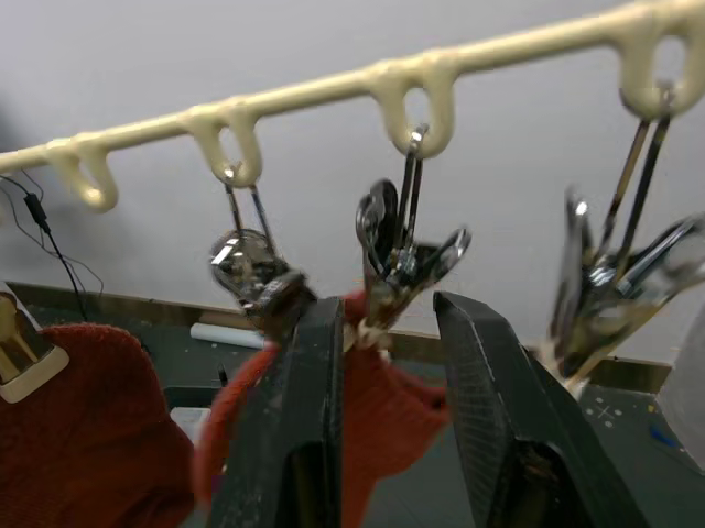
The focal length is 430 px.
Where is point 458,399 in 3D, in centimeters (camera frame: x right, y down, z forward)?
(2.1, 2.8, 8.5)

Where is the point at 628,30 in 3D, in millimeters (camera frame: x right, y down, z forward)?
(63, -53, 97)

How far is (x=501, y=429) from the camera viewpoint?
65mm

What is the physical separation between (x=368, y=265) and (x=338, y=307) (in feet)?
0.136

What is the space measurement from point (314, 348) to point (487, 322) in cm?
3.3

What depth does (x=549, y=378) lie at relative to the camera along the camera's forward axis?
0.227 ft

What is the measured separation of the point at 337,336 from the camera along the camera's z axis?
8.3 cm

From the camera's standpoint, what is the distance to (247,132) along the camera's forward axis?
13.1 cm

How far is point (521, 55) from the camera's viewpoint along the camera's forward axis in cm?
10.4

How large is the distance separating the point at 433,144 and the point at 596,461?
92 millimetres

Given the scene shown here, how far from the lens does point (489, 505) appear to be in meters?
0.069

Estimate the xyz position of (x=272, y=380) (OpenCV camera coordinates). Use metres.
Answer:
(-0.013, 0.020, 0.070)

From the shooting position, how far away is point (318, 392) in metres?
0.068

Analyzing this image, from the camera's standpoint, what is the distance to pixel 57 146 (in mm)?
134

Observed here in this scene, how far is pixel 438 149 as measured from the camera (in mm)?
130

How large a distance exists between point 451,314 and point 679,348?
3.401 ft
